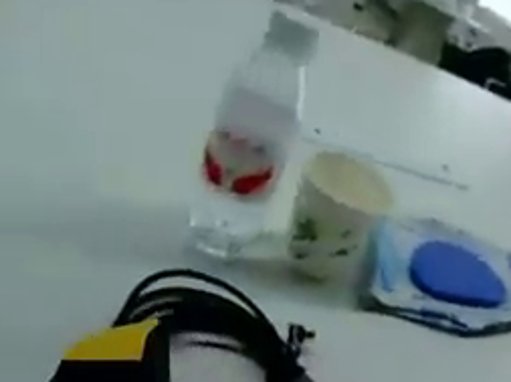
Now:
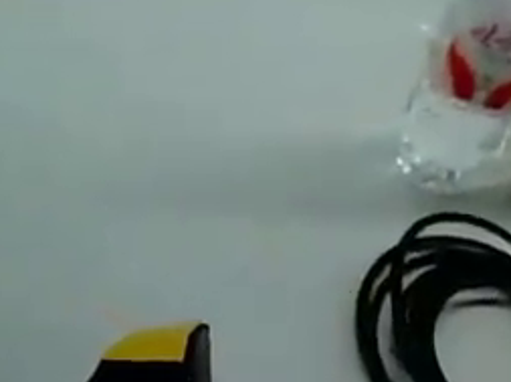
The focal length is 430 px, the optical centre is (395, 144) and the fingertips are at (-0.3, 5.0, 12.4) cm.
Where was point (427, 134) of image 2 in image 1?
[200, 209]
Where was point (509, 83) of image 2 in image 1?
[248, 176]
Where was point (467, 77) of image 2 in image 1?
[215, 168]
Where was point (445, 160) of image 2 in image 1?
[215, 231]
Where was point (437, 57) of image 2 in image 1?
[203, 149]
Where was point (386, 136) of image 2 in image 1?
[191, 207]
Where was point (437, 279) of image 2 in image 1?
[176, 322]
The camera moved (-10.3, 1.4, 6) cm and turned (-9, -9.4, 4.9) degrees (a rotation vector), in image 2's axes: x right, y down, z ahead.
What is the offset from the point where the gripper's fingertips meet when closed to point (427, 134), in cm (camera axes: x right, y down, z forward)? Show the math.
In image 1: (200, 209)
Lens distortion: too large to triangulate
Estimated depth ≈ 23.1 cm
Right of the camera = (x − centre x) × depth ÷ focal length = (427 − 395) × 23.1 ÷ 430 = 1.7 cm
Down from the camera = (y − centre y) × depth ÷ focal length = (134 − 144) × 23.1 ÷ 430 = -0.5 cm
From the fingertips = (right, down, depth) − fingertips = (1.7, -0.5, 23.1) − (-0.3, 5.0, 12.4) = (2.0, -5.5, 10.7) cm
Between the fingers? no
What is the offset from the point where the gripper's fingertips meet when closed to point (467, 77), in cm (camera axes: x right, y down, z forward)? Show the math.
In image 1: (215, 168)
Lens distortion: too large to triangulate
Estimated depth ≈ 20.2 cm
Right of the camera = (x − centre x) × depth ÷ focal length = (467 − 395) × 20.2 ÷ 430 = 3.4 cm
Down from the camera = (y − centre y) × depth ÷ focal length = (77 − 144) × 20.2 ÷ 430 = -3.1 cm
From the fingertips = (right, down, depth) − fingertips = (3.4, -3.1, 20.2) − (-0.3, 5.0, 12.4) = (3.7, -8.1, 7.8) cm
Between the fingers? no
